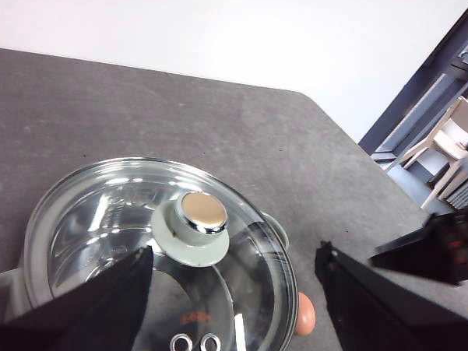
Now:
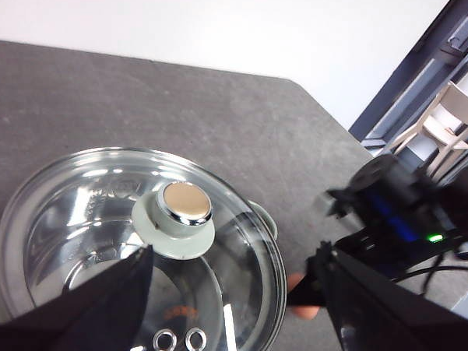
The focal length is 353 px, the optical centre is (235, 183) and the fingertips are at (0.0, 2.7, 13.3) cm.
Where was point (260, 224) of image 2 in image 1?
[272, 235]
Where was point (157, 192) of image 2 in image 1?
[175, 201]
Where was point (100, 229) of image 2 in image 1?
[118, 236]
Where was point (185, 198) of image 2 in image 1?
[202, 207]
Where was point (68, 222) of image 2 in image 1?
[88, 228]
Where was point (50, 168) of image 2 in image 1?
[73, 176]
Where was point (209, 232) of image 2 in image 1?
[224, 241]
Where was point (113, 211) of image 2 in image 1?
[130, 219]
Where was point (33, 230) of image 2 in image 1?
[56, 235]
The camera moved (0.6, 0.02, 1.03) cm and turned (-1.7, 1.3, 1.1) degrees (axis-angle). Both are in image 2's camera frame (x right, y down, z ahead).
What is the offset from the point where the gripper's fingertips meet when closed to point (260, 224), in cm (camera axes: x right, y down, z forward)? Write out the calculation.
In image 1: (272, 235)
Lens distortion: small
Without the rotation = (272, 235) rotated by (1.7, -1.3, -1.1) degrees = (265, 224)
Parallax in x = 265 − 260 = 5 px, too small to triangulate
Estimated depth ≈ 39.4 cm
Right of the camera = (x − centre x) × depth ÷ focal length = (260 − 235) × 39.4 ÷ 353 = 2.8 cm
Down from the camera = (y − centre y) × depth ÷ focal length = (224 − 183) × 39.4 ÷ 353 = 4.6 cm
Offset = (right, down, depth) − fingertips = (2.8, 4.6, 39.4) − (0.0, 2.7, 13.3) = (2.8, 1.9, 26.1) cm
Between the fingers? no
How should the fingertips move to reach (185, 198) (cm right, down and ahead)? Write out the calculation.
In image 1: (202, 207)
Lens distortion: small
Without the rotation = (202, 207) rotated by (1.7, -1.3, -1.1) degrees = (194, 197)
Parallax in x = 194 − 185 = 9 px, too small to triangulate
Estimated depth ≈ 27.5 cm
Right of the camera = (x − centre x) × depth ÷ focal length = (185 − 235) × 27.5 ÷ 353 = -3.9 cm
Down from the camera = (y − centre y) × depth ÷ focal length = (198 − 183) × 27.5 ÷ 353 = 1.2 cm
Offset = (right, down, depth) − fingertips = (-3.9, 1.2, 27.5) − (0.0, 2.7, 13.3) = (-3.9, -1.5, 14.2) cm
Between the fingers? no
